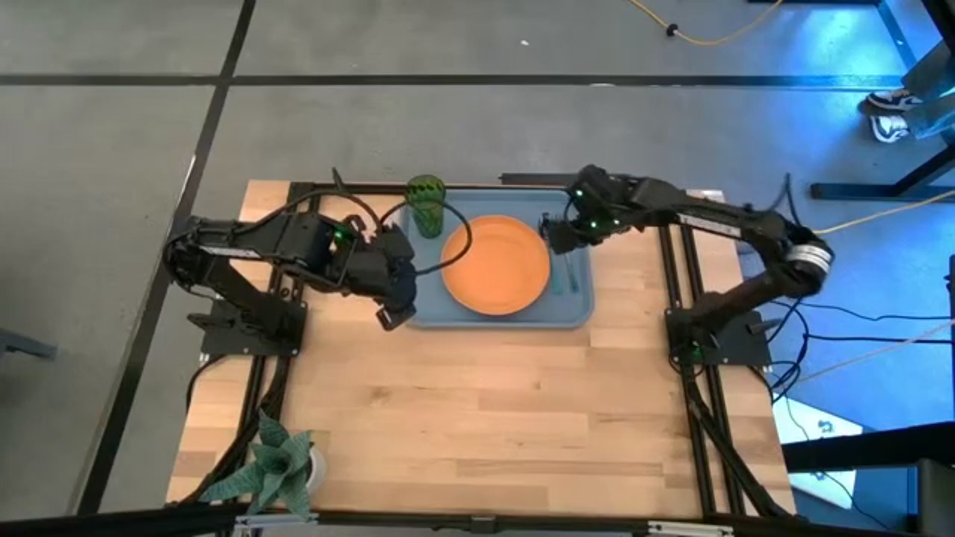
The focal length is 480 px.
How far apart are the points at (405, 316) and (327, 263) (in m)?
0.14
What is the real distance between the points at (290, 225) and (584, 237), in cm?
58.2
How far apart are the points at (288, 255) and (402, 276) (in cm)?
13.4
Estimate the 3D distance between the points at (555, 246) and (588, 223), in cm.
7.8
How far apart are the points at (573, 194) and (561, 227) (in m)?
0.07
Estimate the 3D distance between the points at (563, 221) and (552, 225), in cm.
2.5
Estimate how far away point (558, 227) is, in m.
0.91
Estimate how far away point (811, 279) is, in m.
0.68
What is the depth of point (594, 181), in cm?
82.7
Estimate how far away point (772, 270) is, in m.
0.69
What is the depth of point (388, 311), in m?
0.69
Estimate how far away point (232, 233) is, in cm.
58.6
